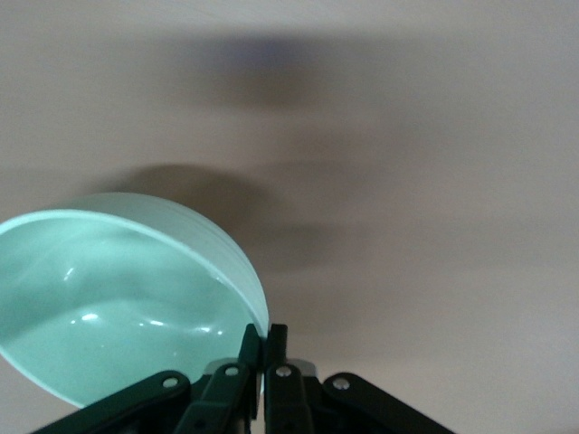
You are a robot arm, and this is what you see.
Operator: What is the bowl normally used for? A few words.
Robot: holding food
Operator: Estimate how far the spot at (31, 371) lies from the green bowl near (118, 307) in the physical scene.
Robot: approx. 0.046 metres
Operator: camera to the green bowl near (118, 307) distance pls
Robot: approx. 0.193 metres
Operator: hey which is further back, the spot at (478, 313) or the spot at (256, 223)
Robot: the spot at (478, 313)
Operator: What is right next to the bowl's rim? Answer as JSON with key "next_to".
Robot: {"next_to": "black gripper"}
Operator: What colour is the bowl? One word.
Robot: Green
